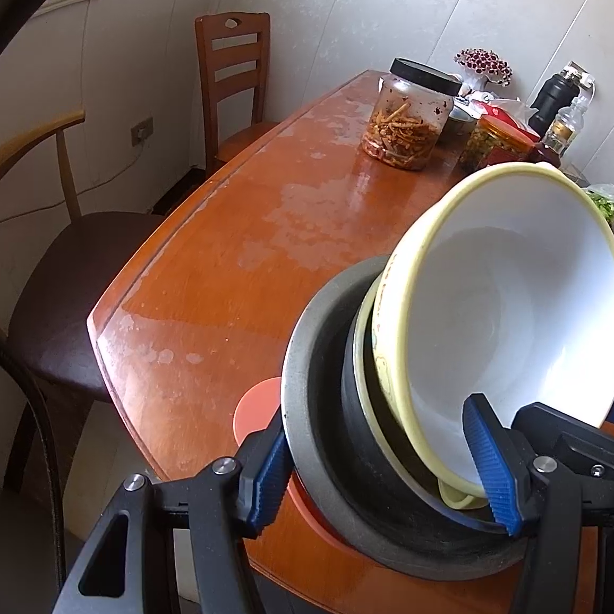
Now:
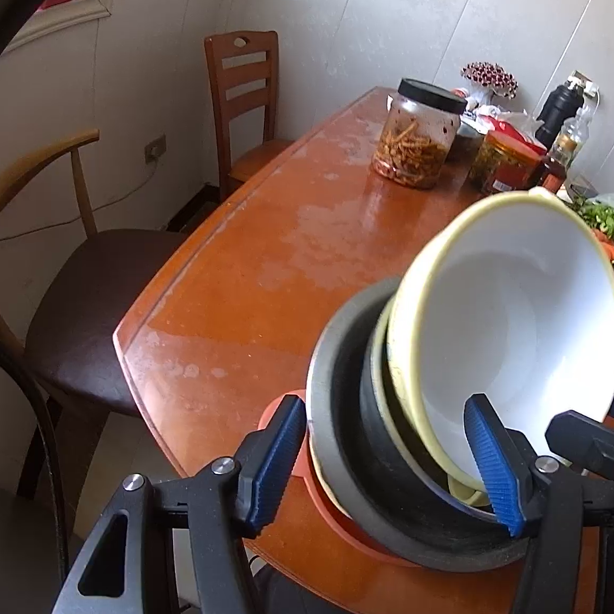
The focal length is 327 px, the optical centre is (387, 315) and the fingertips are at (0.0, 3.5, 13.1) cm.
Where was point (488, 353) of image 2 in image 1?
[480, 343]
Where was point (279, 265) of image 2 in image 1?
[260, 245]
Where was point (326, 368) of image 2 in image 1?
[303, 355]
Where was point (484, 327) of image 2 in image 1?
[477, 311]
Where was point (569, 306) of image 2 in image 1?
[571, 293]
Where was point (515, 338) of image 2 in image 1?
[510, 327]
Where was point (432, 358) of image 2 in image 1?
[420, 347]
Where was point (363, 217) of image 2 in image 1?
[350, 197]
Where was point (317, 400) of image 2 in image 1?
[294, 390]
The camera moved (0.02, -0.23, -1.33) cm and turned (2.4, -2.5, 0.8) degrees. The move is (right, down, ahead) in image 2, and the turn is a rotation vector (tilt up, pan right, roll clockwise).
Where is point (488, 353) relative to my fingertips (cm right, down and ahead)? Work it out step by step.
In image 1: (480, 343)
Lens distortion: too large to triangulate
Depth by eye: about 14.6 cm
Right of the camera: about 4.7 cm
Down from the camera: about 1.7 cm
Offset = (right, down, depth) - fingertips = (4.7, 1.7, 14.6) - (0.0, 3.5, 13.1) = (4.7, -1.8, 1.5) cm
Between the fingers? no
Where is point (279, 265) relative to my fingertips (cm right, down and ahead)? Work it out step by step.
In image 1: (260, 245)
Lens distortion: small
With the camera's turn undone = (260, 245) rotated by (-2.4, 2.5, -0.8) degrees = (276, 262)
Parallax in x = 276 - 279 = -3 px, too small to triangulate
Depth by eye: about 25.6 cm
Right of the camera: about -8.9 cm
Down from the camera: about -4.1 cm
Offset = (right, down, depth) - fingertips = (-8.9, -4.1, 25.6) - (0.0, 3.5, 13.1) = (-8.9, -7.6, 12.5) cm
Between the fingers? no
